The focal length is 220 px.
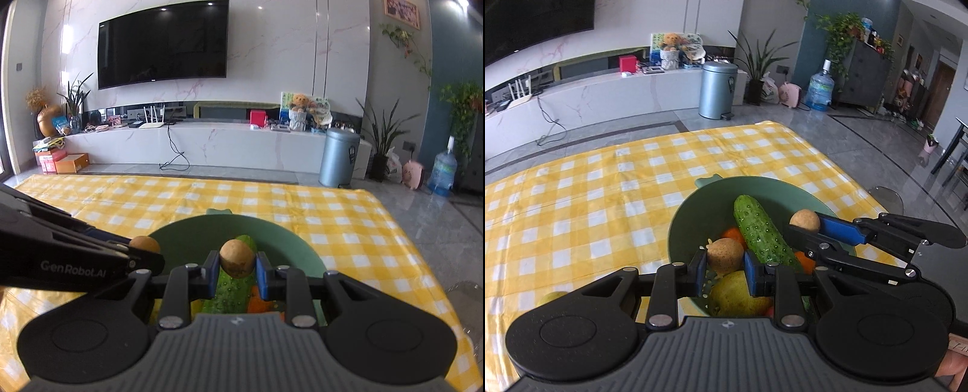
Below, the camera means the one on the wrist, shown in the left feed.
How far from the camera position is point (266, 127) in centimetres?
169.0

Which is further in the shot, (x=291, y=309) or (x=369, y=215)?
(x=369, y=215)

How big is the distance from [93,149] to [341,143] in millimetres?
2058

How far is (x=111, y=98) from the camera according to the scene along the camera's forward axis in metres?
1.746

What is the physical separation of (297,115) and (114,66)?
1643 millimetres

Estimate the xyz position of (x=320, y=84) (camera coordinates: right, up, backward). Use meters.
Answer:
(0.675, 0.977, -1.585)

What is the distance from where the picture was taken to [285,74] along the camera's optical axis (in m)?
1.577

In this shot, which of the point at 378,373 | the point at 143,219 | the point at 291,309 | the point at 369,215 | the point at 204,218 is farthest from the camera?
the point at 369,215

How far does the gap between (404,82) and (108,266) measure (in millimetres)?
2376

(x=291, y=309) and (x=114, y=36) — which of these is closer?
(x=291, y=309)

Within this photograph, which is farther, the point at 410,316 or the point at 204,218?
the point at 204,218

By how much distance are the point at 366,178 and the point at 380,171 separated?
0.145 metres

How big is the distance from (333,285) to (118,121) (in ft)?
7.479

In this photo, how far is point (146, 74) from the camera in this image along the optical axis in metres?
1.552

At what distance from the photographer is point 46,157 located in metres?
1.604

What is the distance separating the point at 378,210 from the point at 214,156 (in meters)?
1.401

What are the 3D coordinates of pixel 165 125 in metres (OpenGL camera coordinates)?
(-0.591, 0.627, -1.693)

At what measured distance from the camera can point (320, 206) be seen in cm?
46.2

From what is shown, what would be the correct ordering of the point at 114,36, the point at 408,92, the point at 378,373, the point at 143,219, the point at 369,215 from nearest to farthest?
1. the point at 378,373
2. the point at 143,219
3. the point at 369,215
4. the point at 114,36
5. the point at 408,92

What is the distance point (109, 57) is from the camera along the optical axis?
145.0 cm

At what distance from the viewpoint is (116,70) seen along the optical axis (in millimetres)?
1520

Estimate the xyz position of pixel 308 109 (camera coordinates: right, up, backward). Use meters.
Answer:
(0.561, 0.745, -1.631)

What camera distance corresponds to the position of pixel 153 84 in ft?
5.490
